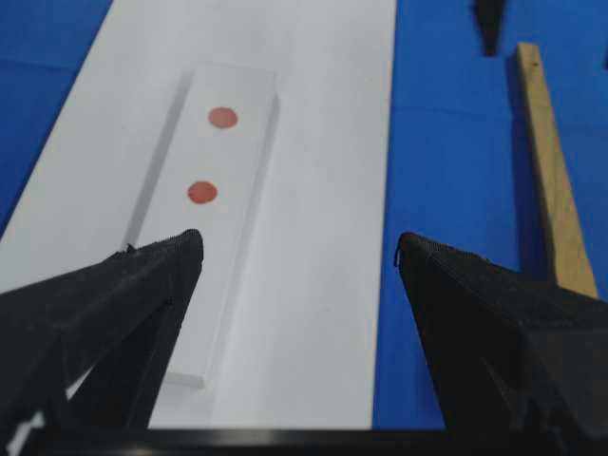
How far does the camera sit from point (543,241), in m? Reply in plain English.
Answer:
Relative to the camera, point (543,241) sits at a depth of 0.377 m.
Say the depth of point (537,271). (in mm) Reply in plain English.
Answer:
The camera sees point (537,271) at a depth of 365 mm.
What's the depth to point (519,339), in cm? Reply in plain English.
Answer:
Point (519,339) has a depth from the camera of 9.1 cm.
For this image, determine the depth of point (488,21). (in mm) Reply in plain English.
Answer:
Measured from the camera, point (488,21) is 494 mm away.
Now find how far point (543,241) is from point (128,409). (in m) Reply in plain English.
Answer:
distance from point (128,409) to point (543,241) is roughly 0.317 m
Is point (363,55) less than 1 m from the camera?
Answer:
Yes.
